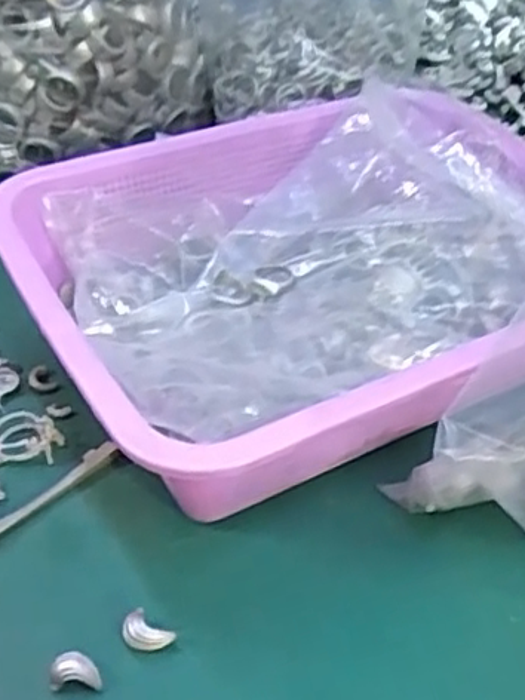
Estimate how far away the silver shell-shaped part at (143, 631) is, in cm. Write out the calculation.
Edge pixels: (126, 615), (169, 646)
Physical span ≈ 2.1 cm
Span in pixels = √((169 - 126)² + (646 - 615)²) = 53 px
Focal length ≈ 850 px
Depth = focal length × physical span / span in pixels = 850 × 2.1 / 53 = 33.7 cm
